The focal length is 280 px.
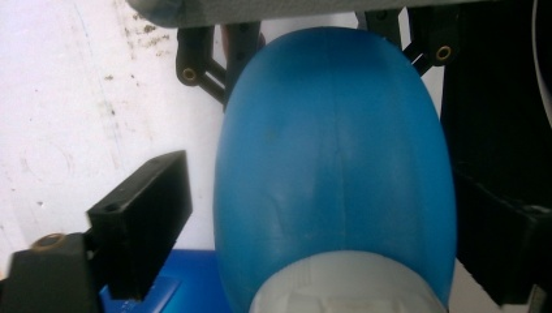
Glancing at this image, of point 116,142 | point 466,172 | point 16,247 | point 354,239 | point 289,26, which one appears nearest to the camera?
point 354,239

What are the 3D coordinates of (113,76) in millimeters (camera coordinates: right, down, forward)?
(-145, -72, 252)

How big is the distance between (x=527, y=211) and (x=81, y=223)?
1.222ft

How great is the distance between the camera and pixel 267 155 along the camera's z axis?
2.54 inches

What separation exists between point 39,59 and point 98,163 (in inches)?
4.19

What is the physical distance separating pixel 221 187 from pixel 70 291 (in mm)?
37

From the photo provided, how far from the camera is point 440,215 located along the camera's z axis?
64 mm

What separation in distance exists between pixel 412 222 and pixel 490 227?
0.094 ft

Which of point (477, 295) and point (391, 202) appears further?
point (477, 295)

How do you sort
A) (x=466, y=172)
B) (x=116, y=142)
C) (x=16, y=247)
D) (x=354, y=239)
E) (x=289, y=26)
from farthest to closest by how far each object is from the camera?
(x=16, y=247)
(x=116, y=142)
(x=289, y=26)
(x=466, y=172)
(x=354, y=239)

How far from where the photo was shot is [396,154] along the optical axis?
0.207 ft

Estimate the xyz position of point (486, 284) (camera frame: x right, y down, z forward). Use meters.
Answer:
(0.058, 0.035, 0.076)

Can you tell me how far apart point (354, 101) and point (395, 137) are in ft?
0.041

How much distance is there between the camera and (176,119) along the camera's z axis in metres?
0.258

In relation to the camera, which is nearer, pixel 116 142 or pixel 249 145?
pixel 249 145

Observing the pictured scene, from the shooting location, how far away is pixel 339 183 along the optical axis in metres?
0.062

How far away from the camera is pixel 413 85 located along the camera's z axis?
7.0 centimetres

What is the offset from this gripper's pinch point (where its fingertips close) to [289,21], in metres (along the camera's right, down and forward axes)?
(0.001, -0.112, 0.108)

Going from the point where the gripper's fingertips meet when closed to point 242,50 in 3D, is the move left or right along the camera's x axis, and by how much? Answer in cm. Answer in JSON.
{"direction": "left", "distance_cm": 2.0}

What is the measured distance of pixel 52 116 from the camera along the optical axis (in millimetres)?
273

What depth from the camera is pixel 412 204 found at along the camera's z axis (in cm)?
6.2

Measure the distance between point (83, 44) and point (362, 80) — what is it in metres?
0.272

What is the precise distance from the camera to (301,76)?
0.069 meters

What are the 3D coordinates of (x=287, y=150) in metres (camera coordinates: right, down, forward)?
(0.003, -0.001, 0.064)

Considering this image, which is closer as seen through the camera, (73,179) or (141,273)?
(141,273)

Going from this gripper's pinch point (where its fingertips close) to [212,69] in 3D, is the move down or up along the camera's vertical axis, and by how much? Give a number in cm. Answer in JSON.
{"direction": "up", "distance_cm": 3.8}

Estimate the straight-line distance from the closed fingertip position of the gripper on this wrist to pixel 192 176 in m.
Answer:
0.186
